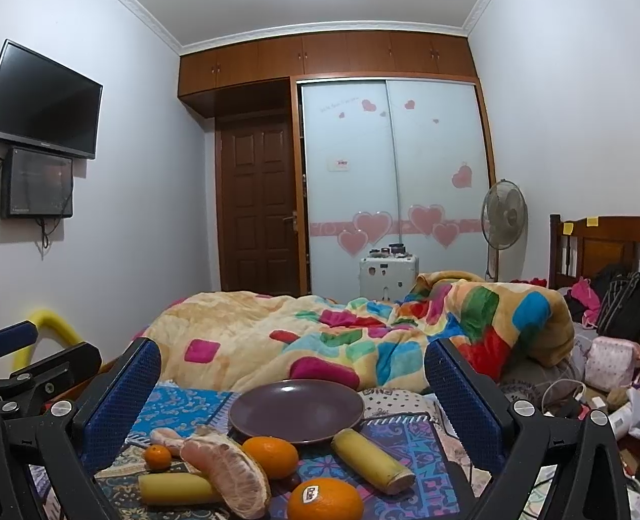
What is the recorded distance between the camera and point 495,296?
72.0cm

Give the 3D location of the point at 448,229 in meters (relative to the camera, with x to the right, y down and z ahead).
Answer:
(0.963, -0.223, 2.197)

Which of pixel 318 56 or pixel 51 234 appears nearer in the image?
pixel 51 234

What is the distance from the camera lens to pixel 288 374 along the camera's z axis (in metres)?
0.647

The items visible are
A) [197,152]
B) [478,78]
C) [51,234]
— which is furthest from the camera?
[197,152]

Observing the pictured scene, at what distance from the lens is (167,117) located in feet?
6.938

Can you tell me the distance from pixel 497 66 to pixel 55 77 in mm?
2703

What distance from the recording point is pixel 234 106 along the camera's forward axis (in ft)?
8.642

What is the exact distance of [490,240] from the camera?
5.586ft

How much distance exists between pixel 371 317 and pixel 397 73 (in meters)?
1.961

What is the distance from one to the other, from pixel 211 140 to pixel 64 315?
2338mm

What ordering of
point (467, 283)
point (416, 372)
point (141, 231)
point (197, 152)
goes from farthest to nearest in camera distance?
point (197, 152) > point (141, 231) > point (467, 283) > point (416, 372)

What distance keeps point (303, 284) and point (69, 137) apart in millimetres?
1818

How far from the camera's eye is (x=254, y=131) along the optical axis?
2860 mm

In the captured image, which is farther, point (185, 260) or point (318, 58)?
point (185, 260)

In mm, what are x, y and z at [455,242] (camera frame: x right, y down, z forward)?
(1015, -126, 2195)

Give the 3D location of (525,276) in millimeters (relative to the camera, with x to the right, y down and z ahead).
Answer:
(1382, 117, 1764)

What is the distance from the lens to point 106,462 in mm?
60

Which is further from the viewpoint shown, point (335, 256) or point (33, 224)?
point (335, 256)

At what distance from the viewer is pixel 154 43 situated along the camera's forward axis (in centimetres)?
174.7

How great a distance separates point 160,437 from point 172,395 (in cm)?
16.4

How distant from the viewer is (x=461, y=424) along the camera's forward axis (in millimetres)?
84

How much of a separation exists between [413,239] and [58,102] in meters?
2.352
